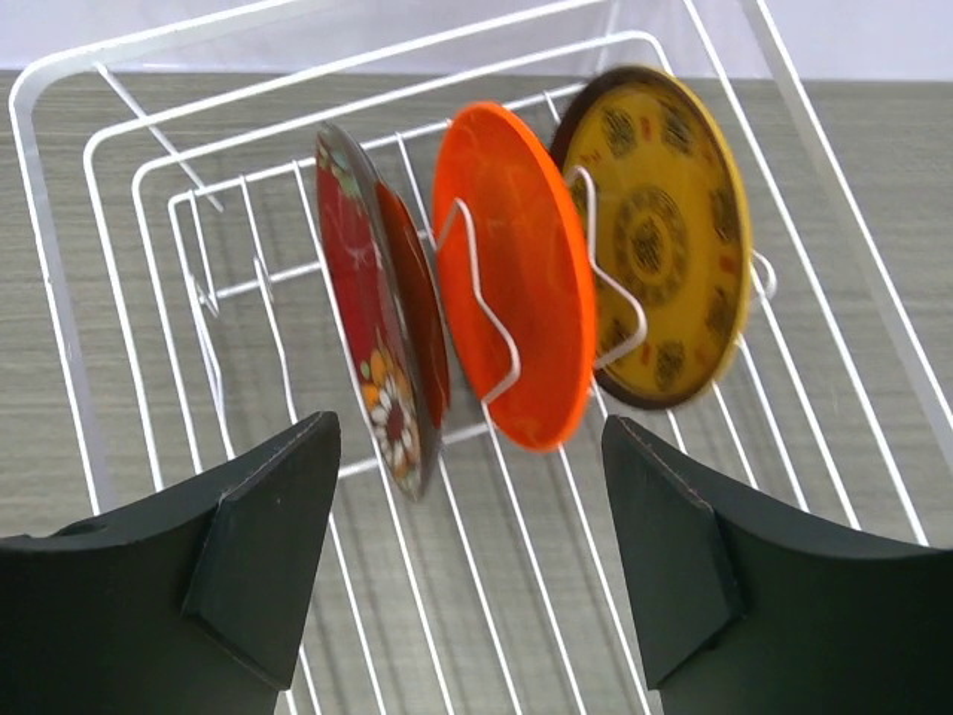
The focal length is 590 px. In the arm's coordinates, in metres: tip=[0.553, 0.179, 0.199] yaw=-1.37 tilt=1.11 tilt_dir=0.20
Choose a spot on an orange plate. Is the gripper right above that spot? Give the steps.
Orange plate: pixel (495, 164)
Where the gripper would land: (473, 463)
Offset right in the picture ≈ 0.009 m
Offset up in the picture ≈ 0.119 m
Picture right, in the arm's axes = (cos(yaw), sin(yaw)) = (cos(-1.37), sin(-1.37)) = (0.199, -0.980)
Picture up, in the arm's axes = (-sin(yaw), cos(yaw)) = (0.980, 0.199)
Move = offset right * picture right + offset up * picture up = 0.009 * (0.199, -0.980) + 0.119 * (0.980, 0.199) = (0.118, 0.015) m
Goal = tip + move = (0.553, 0.179) + (0.118, 0.015) = (0.671, 0.194) m
Length of the move = sqrt(0.118^2 + 0.015^2) = 0.119 m
Lined up (within 0.02 m)? 0.119 >= 0.02, so no
